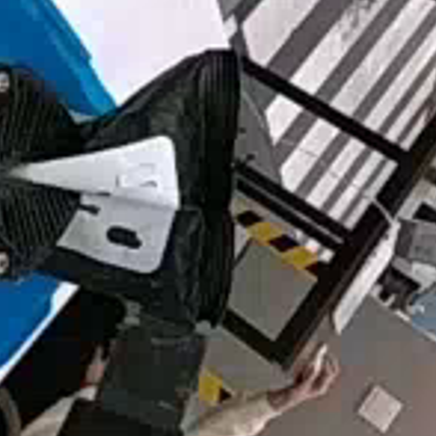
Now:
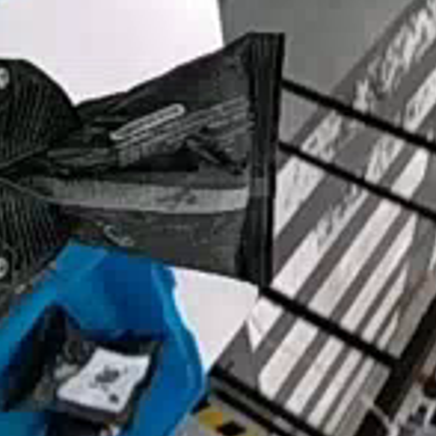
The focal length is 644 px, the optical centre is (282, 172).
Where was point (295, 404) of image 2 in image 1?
[315, 199]
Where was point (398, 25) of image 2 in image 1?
out of view
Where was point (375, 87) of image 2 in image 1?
out of view
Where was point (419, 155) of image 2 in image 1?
out of view
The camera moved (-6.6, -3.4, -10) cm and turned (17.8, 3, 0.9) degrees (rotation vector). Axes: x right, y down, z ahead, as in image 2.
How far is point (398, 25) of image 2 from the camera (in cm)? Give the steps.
In image 1: out of view, so can't triangulate
Depth ~ 327.3 cm
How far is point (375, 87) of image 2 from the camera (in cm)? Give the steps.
In image 1: out of view, so can't triangulate
Depth ~ 333.3 cm
